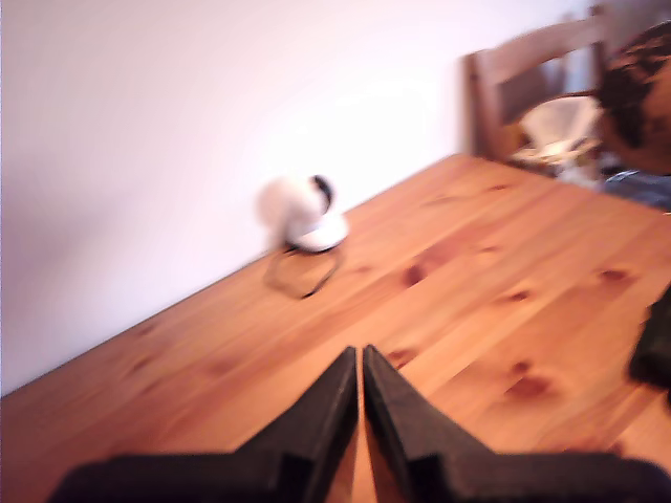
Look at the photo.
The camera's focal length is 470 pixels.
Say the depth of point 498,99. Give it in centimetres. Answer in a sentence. In this image, the depth of point 498,99 is roughly 89.6 centimetres.
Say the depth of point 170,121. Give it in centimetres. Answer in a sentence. In this image, the depth of point 170,121 is roughly 59.0 centimetres.
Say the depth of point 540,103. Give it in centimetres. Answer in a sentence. In this image, the depth of point 540,103 is roughly 96.1 centimetres.
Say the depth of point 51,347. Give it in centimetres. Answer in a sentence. In this image, the depth of point 51,347 is roughly 62.0 centimetres.
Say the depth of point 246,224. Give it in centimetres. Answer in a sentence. In this image, the depth of point 246,224 is roughly 71.3 centimetres.
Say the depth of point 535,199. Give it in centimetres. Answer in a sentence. In this image, the depth of point 535,199 is roughly 73.8 centimetres.
